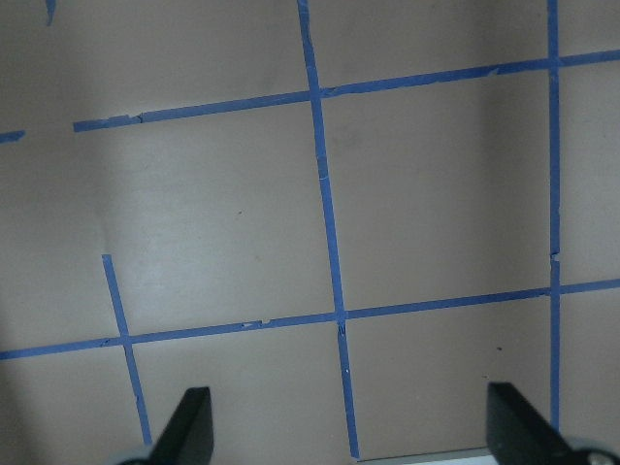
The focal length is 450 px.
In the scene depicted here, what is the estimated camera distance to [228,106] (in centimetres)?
45.5

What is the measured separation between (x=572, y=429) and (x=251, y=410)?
391mm

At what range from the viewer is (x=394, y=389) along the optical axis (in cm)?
53.1

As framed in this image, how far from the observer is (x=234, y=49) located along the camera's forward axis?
1.450ft

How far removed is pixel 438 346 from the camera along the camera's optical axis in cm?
51.7

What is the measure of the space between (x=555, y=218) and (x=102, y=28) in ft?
1.646

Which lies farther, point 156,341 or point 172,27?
point 156,341

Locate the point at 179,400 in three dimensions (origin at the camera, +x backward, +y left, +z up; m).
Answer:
(-0.535, 0.155, -0.200)

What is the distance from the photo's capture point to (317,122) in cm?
45.8

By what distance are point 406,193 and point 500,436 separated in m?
0.358

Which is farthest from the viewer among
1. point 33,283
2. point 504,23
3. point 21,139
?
point 33,283

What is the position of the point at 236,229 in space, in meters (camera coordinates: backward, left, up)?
(-0.485, 0.079, 0.003)

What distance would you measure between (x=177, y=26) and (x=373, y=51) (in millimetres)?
192

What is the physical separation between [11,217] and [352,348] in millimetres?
401

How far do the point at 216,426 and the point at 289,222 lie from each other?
26.8cm

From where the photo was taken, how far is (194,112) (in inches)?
17.97

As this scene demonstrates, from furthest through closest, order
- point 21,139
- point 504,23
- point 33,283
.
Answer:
point 33,283 > point 21,139 > point 504,23

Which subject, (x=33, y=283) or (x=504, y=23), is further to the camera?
(x=33, y=283)

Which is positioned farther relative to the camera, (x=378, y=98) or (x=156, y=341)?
(x=156, y=341)

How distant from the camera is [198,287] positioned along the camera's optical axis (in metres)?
0.501

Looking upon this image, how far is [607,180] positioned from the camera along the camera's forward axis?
470 millimetres

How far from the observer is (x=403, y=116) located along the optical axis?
1.495 ft

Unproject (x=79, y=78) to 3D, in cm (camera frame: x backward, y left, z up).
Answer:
(-44.9, 23.0, 15.4)
